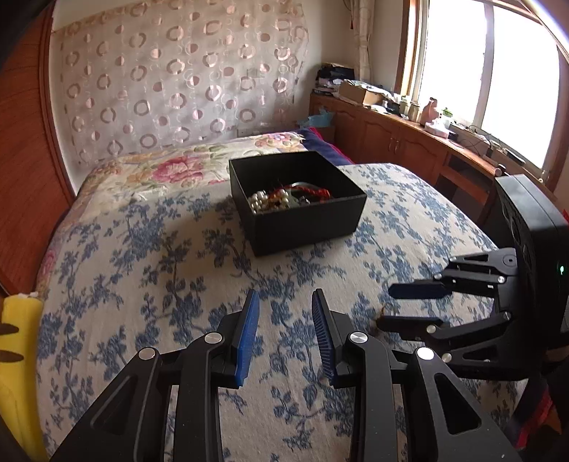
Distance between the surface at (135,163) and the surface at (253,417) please Approximately 1345 mm
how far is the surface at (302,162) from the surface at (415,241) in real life Approximately 195 mm
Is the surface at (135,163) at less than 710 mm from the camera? No
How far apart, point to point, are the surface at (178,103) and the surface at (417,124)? Approximately 1933 mm
